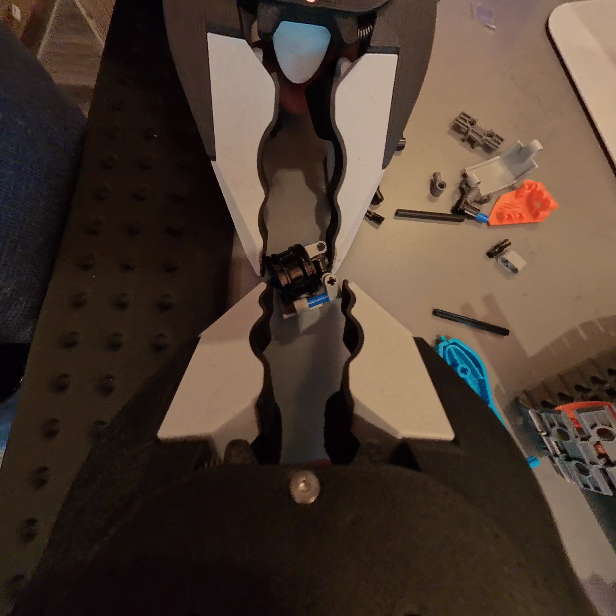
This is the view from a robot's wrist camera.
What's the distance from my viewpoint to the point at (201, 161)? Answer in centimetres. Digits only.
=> 16.0
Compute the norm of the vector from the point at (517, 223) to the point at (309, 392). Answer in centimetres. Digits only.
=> 18.4
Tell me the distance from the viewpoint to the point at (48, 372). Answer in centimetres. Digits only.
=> 13.1
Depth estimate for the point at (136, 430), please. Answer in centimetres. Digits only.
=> 6.2
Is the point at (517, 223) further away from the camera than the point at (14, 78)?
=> Yes.
